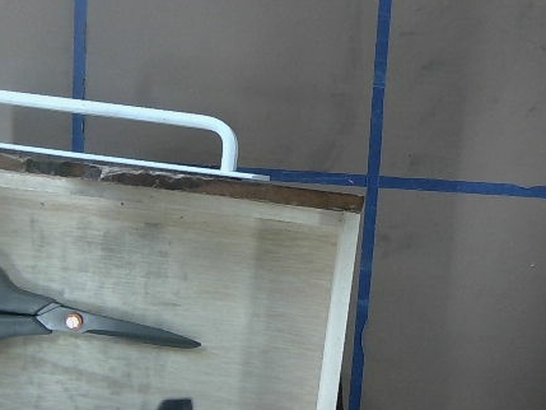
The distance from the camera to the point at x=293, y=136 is 481 mm.
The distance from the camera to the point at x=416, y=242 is 486 mm.
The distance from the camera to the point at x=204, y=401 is 387 mm.
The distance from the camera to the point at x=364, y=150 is 478 mm.
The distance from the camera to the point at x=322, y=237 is 375 mm.
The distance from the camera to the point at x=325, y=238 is 375 mm.
